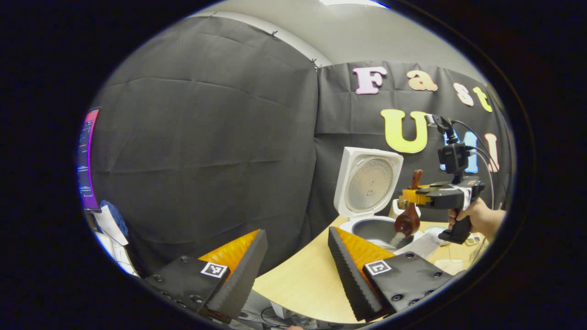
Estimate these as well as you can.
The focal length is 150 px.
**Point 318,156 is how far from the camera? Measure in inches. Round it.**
43 in.

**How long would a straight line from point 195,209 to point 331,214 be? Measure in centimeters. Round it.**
~87 cm

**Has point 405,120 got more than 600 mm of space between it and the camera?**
Yes.

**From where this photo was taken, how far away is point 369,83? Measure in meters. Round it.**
About 0.90 m.

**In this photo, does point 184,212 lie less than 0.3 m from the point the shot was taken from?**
No.

